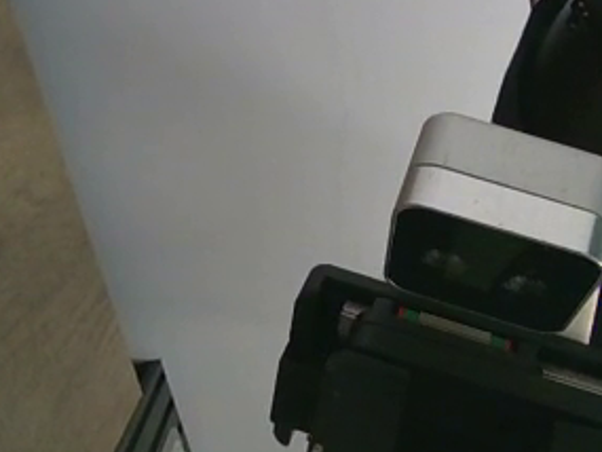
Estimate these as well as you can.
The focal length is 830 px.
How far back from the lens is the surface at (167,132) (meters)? Close to 0.758 m.
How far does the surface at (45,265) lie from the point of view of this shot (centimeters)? About 63.7 cm.
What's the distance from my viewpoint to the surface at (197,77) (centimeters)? 74.3 cm.
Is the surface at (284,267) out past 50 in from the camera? no
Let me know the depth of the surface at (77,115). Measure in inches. Around 29.7 in.
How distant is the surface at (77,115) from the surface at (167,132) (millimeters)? Approximately 79 mm.
